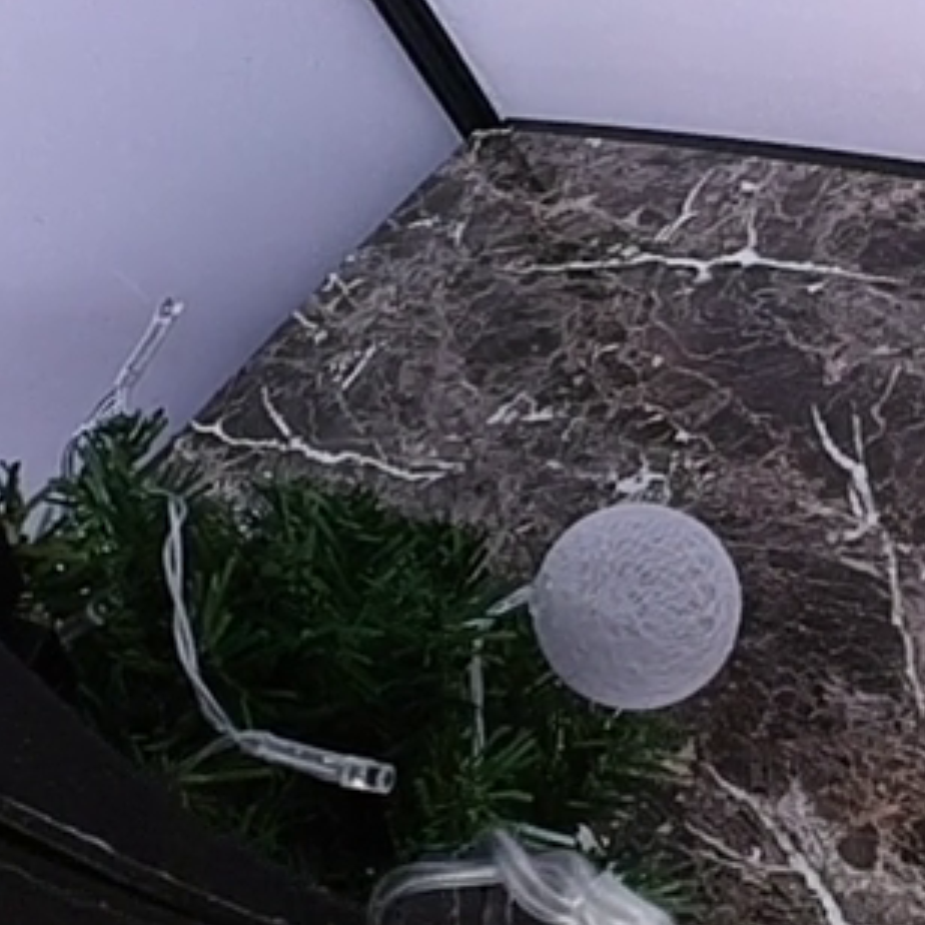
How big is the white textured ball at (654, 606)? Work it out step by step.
True span ≈ 4.9 cm
Edge pixels: (533, 606), (740, 606)
Apparent span = 740 - 533 = 207 px
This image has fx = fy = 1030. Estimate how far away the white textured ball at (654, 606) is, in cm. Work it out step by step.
Depth = focal length * true span / apparent span = 1030 * 4.9 / 207 = 24.4 cm
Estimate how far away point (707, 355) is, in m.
0.54
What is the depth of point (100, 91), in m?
0.72
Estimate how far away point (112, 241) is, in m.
0.76
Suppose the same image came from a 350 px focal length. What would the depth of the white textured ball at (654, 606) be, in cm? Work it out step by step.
Depth = focal length * true span / apparent span = 350 * 4.9 / 207 = 8.3 cm
